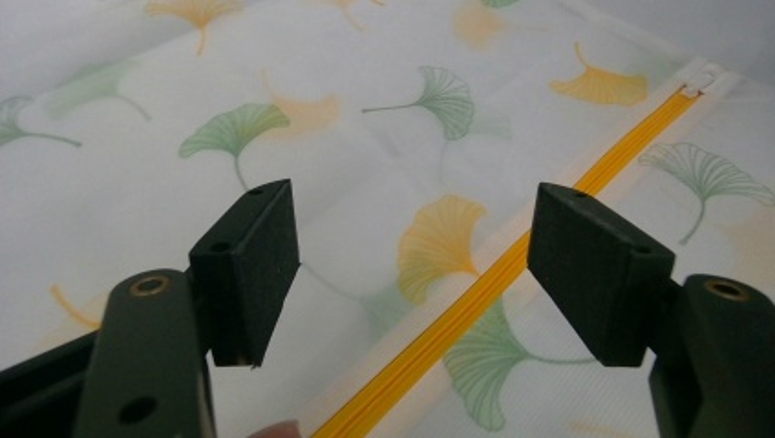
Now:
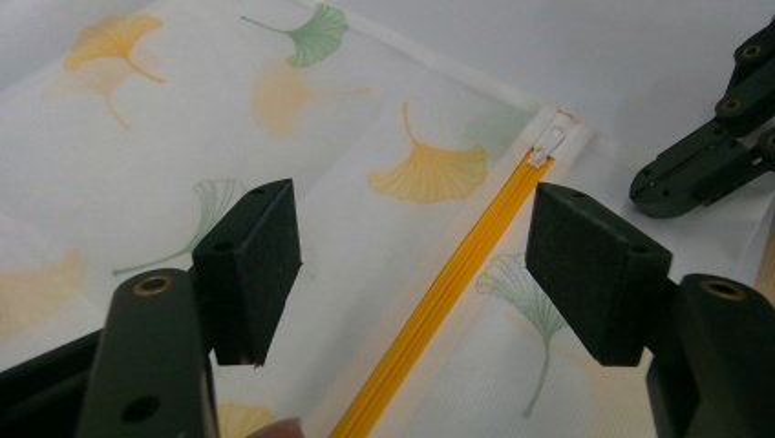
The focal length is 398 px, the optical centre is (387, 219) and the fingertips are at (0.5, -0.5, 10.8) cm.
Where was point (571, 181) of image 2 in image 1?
[720, 110]
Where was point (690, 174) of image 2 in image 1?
out of view
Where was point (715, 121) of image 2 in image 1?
out of view
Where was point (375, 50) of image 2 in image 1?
[550, 4]
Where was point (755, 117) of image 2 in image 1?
out of view
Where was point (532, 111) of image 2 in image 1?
[685, 59]
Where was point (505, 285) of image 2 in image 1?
[664, 162]
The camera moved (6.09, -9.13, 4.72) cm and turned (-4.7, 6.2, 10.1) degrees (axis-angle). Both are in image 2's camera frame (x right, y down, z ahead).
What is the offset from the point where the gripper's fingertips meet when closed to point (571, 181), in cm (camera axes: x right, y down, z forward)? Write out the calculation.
Same point in image 1: (720, 110)
Lens distortion: small
Without the rotation = (720, 110) rotated by (4.7, -6.2, -10.1) degrees = (636, 33)
Parallax in y = 33 − 181 = -148 px
Pixels from centre = 33 − 219 = -186 px
Depth = (focal length × move down − pixels from centre × move ahead) ÷ parallax = (398 × (-9.13) − (-186) × 4.72) ÷ (-148) = (-3633.74 − (-877.92)) ÷ (-148) = -2755.82 ÷ (-148) = 18.6 cm
Right of the camera = (x − centre x) × depth ÷ focal length = (571 − 387) × 18.6 ÷ 398 = 8.6 cm
Down from the camera = (y − centre y) × depth ÷ focal length = (181 − 219) × 18.6 ÷ 398 = -1.8 cm
Offset = (right, down, depth) − fingertips = (8.6, -1.8, 18.6) − (0.5, -0.5, 10.8) = (8.1, -1.3, 7.8) cm
Between the fingers? no
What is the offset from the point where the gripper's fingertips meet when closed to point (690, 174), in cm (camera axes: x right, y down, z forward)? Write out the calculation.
Same point in image 1: out of view, so can't triangulate
Estimated depth ≈ 15.5 cm
Right of the camera = (x − centre x) × depth ÷ focal length = (690 − 387) × 15.5 ÷ 398 = 11.8 cm
Down from the camera = (y − centre y) × depth ÷ focal length = (174 − 219) × 15.5 ÷ 398 = -1.8 cm
Offset = (right, down, depth) − fingertips = (11.8, -1.8, 15.5) − (0.5, -0.5, 10.8) = (11.3, -1.3, 4.7) cm
Between the fingers? no
